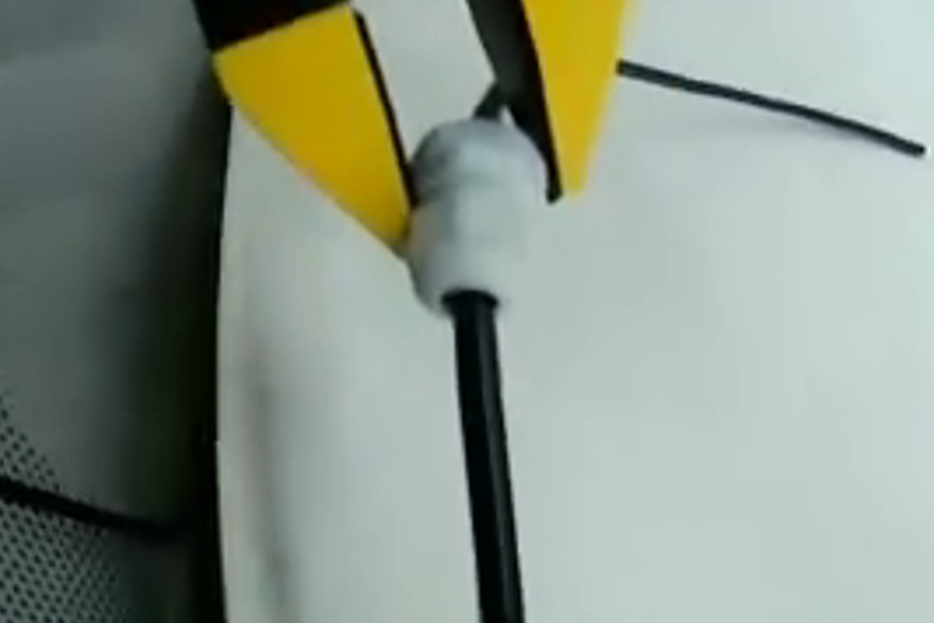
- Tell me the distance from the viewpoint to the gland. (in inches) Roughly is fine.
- 4 inches
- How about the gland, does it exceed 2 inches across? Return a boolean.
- false
